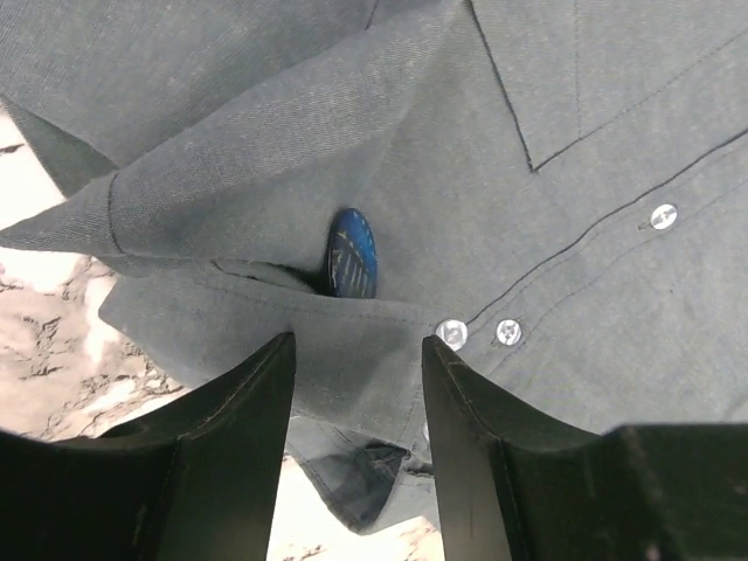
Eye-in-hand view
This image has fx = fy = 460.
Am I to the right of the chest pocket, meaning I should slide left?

no

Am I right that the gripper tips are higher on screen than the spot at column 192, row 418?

yes

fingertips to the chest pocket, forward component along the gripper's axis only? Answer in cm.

roughly 8.4 cm

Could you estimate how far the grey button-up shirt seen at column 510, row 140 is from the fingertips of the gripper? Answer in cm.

roughly 9.5 cm

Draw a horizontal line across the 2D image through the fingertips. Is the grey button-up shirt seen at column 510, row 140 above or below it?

above

